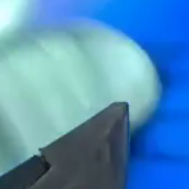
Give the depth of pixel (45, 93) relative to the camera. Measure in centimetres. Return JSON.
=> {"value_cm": 29.6}
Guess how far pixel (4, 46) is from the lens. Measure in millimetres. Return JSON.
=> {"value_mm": 301}
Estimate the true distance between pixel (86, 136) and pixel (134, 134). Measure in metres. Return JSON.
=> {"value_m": 0.268}
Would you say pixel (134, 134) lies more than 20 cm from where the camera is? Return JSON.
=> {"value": true}
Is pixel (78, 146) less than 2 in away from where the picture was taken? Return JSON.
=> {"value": false}
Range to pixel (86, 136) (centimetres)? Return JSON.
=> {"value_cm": 8.6}
